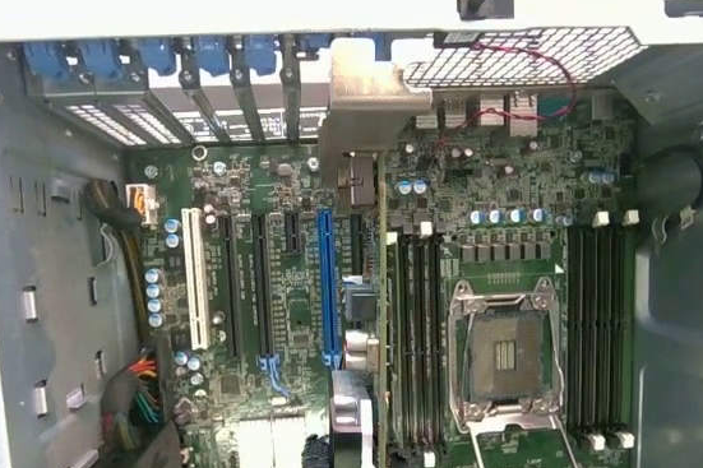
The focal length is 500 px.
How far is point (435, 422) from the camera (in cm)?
33.6
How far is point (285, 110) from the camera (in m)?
0.245
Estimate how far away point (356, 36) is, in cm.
18.2
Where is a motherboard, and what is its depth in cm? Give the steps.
Pixel: (508, 242)
Opposite edges: (149, 314), (630, 314)
Apparent size = 630 - 149 = 481 px
Actual size: about 31.6 cm
Distance from the camera = focal length * actual size / apparent size = 500 * 31.6 / 481 = 32.8 cm
